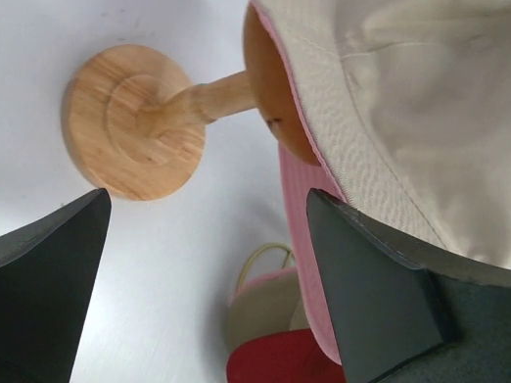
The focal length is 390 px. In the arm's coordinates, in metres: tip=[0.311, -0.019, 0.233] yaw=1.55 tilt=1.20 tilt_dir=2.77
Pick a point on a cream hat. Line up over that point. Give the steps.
Cream hat: at (377, 55)
Spot straight below the gripper: (30, 210)
Error right in the picture ≈ 0.109 m
Error up in the picture ≈ 0.084 m
Picture right, in the arm's axes = (cos(yaw), sin(yaw)) = (cos(1.55), sin(1.55)) = (0.021, 1.000)
Picture up, in the arm's axes = (-sin(yaw), cos(yaw)) = (-1.000, 0.021)
Move = error right · picture right + error up · picture up = 0.109 · (0.021, 1.000) + 0.084 · (-1.000, 0.021) = (-0.082, 0.111) m
Target = tip + move = (0.311, -0.019) + (-0.082, 0.111) = (0.229, 0.092) m
Distance to move = √((-0.082)² + 0.111²) = 0.138 m
Lined up already (within 0.02 m)? 0.138 ≥ 0.02, so no
